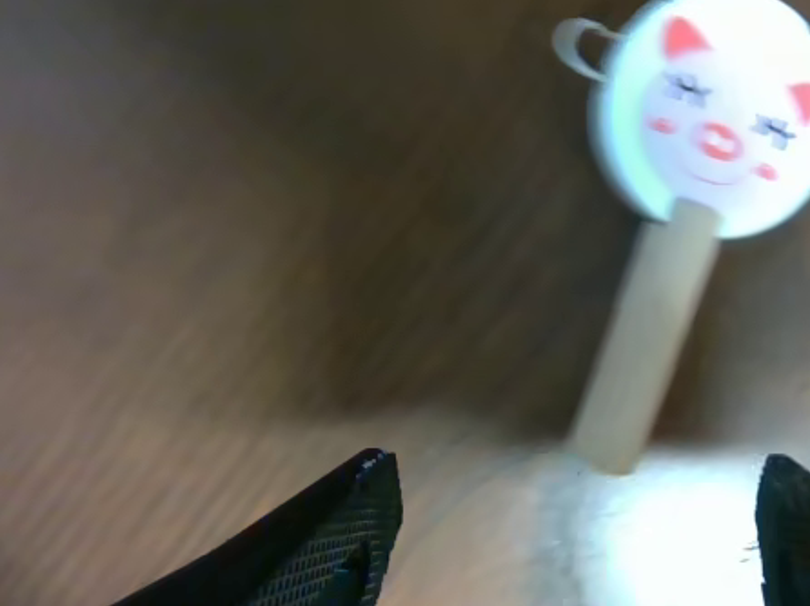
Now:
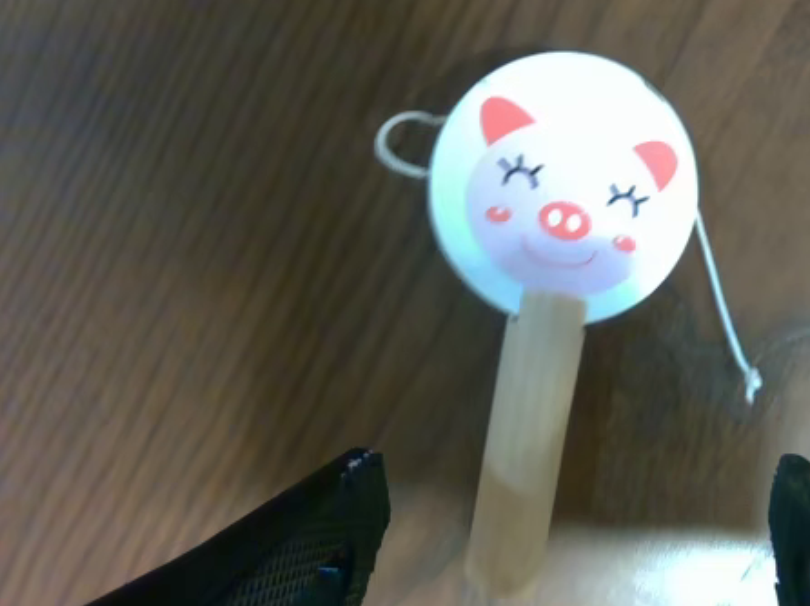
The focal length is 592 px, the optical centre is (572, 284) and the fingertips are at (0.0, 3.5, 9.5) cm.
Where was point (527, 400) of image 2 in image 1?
[661, 295]
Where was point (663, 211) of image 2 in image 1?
[804, 149]
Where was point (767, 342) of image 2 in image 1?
out of view
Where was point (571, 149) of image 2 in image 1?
[737, 77]
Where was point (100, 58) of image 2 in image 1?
out of view
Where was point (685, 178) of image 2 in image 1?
out of view
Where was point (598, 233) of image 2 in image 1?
[747, 158]
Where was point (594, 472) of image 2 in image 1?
[696, 378]
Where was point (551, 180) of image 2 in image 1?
[715, 103]
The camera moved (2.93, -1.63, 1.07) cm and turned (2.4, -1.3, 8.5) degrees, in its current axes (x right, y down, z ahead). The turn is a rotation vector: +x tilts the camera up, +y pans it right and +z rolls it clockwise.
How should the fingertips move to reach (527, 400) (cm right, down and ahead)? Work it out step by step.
Match in image 1: (661, 295)
Lens distortion: small
Without the rotation = (661, 295) rotated by (-2.4, 1.3, -8.5) degrees = (677, 305)
Shift in x = 677 - 527 = 150 px
Pixels from centre = 677 - 572 = 105 px
Depth = (focal length * move right - pixels from centre * move ahead) / shift = (592 * 2.93 - 105 * 1.07) / 150 = (1734.56 - 112.35) / 150 = 1622.21 / 150 = 10.8 cm
Right of the camera = (x - centre x) * depth / focal length = (527 - 572) * 10.8 / 592 = -0.8 cm
Down from the camera = (y - centre y) * depth / focal length = (400 - 284) * 10.8 / 592 = 2.1 cm
Offset = (right, down, depth) - fingertips = (-0.8, 2.1, 10.8) - (0.0, 3.5, 9.5) = (-0.8, -1.4, 1.3) cm
Between the fingers? no
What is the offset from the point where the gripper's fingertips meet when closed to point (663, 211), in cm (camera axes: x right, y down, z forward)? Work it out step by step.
Match in image 1: (804, 149)
Lens distortion: small
Without the rotation = (804, 149) rotated by (-2.4, 1.3, -8.5) degrees = (796, 140)
Shift in x = 796 - 663 = 133 px
Pixels from centre = 796 - 572 = 224 px
Depth = (focal length * move right - pixels from centre * move ahead) / shift = (592 * 2.93 - 224 * 1.07) / 133 = (1734.56 - 239.68) / 133 = 1494.88 / 133 = 11.2 cm
Right of the camera = (x - centre x) * depth / focal length = (663 - 572) * 11.2 / 592 = 1.7 cm
Down from the camera = (y - centre y) * depth / focal length = (211 - 284) * 11.2 / 592 = -1.4 cm
Offset = (right, down, depth) - fingertips = (1.7, -1.4, 11.2) - (0.0, 3.5, 9.5) = (1.7, -4.9, 1.7) cm
Between the fingers? no
